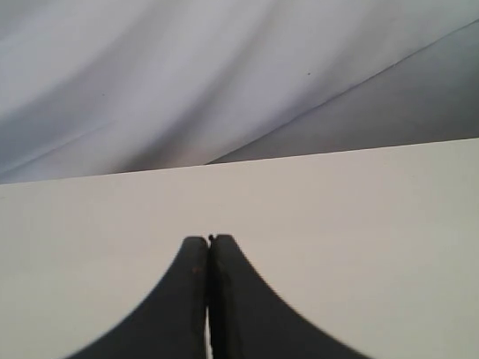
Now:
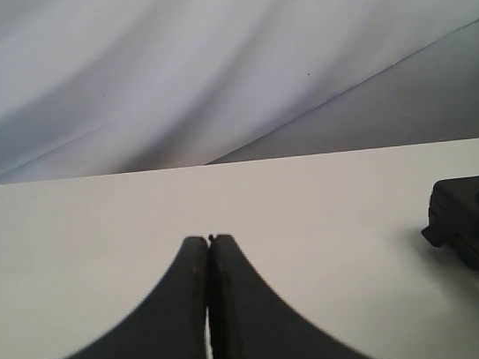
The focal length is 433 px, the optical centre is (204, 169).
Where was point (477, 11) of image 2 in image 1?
[478, 11]
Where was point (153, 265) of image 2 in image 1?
[153, 266]
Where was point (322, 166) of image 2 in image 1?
[322, 166]
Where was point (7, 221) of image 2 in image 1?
[7, 221]
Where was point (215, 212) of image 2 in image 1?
[216, 212]
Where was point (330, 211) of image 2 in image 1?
[331, 211]
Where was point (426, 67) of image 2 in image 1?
[426, 67]
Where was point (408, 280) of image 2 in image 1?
[410, 281]
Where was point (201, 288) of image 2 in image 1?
on the gripper
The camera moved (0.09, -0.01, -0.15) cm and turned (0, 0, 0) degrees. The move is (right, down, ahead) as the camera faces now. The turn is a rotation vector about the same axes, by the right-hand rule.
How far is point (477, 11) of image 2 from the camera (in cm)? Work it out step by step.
Match in image 1: (478, 11)
Lens distortion: small
With the camera's turn undone = (478, 11) rotated by (0, 0, 0) degrees = (478, 11)
Disparity in x = 478 - 477 = 1 px, too small to triangulate
Estimated depth ≈ 87.1 cm
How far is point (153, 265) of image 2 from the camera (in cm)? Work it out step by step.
Match in image 1: (153, 266)
Lens distortion: small
With the camera's turn undone = (153, 266) rotated by (0, 0, 0) degrees = (153, 266)
Disparity in y = 266 - 265 = 1 px, too small to triangulate
Estimated depth ≈ 49.1 cm
